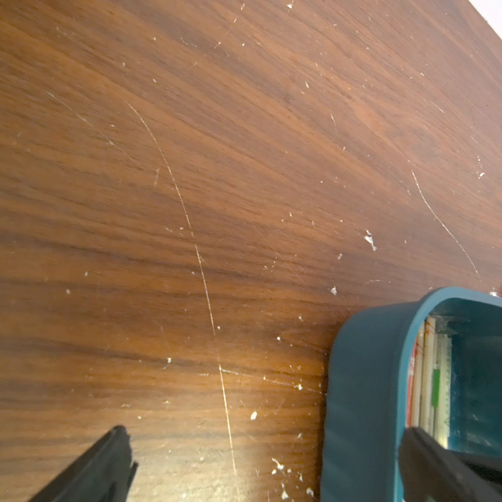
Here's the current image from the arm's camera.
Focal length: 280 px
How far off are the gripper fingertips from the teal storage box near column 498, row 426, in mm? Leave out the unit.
217
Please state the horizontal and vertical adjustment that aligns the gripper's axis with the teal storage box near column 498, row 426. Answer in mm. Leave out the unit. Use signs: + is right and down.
[175, 103]
